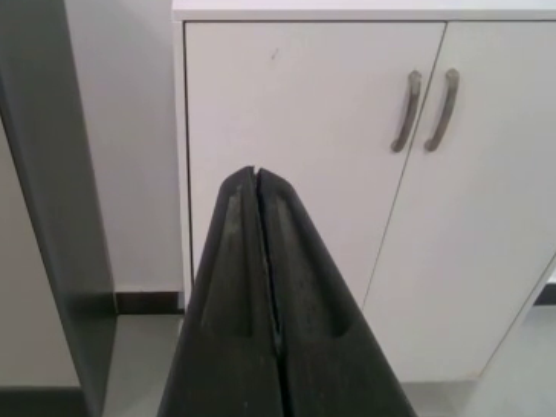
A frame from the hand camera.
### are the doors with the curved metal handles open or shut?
Both doors are shut.

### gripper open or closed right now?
The gripper is closed, with its two black fingers together.

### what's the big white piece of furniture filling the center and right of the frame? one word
Cabinet

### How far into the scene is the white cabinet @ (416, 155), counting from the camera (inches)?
22 inches

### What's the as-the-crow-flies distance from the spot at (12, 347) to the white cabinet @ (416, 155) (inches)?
24 inches

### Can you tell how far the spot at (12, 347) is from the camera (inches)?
27 inches

